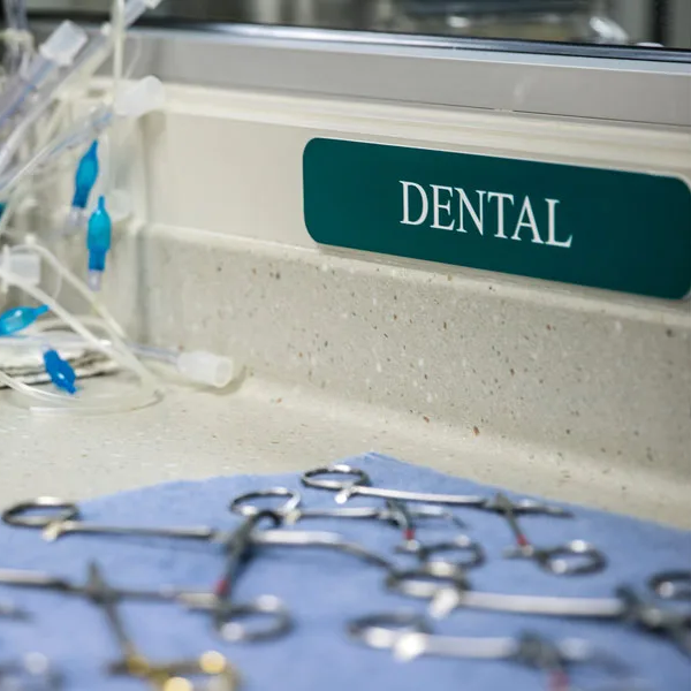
Q: From this vantage point, how far off is the aqua-blue valve clip at (x=98, y=242)? A rough figure will do.
A: 1075 millimeters
Q: Work out how far the white 'dental' lettering is from the camera's viewpoint. A rough figure will do.
A: 925 millimeters
Q: What's the range from the camera to the forceps at (x=229, y=541)? A rough figure will do.
A: 812 millimeters
Q: What's the depth of the point at (x=563, y=309) in this frame? A rough figure will do.
A: 902 millimeters
Q: Compute the norm of the vector from the forceps at (x=229, y=541) to the white 'dental' lettering at (x=479, y=212). A rough figure will do.
A: 203 millimeters
Q: Please compute the straight-line distance between the point at (x=272, y=355) and the aqua-blue valve clip at (x=98, y=242). A rough figure will do.
A: 105 millimeters
Q: How much distance separates the camera from the point at (x=572, y=443)? A rough figure will do.
A: 912 millimeters
Q: In this picture, how far from the camera is the point at (x=2, y=470)? A rough figure will do.
A: 923 millimeters
